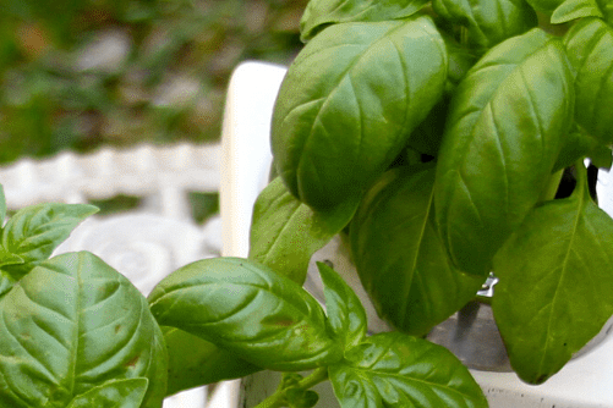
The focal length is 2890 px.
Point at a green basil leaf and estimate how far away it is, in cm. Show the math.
Position in the image: (502, 144)
Opposite edges: (459, 265), (542, 31)
Size in pixels = √((542 - 459)² + (265 - 31)²) = 248 px
Real size ≈ 6.9 cm
Depth = focal length × real size / size in pixels = 2890 × 6.9 / 248 = 80.4 cm
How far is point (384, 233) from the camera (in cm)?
83.9
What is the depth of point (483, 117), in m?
0.801
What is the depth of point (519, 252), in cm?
83.3
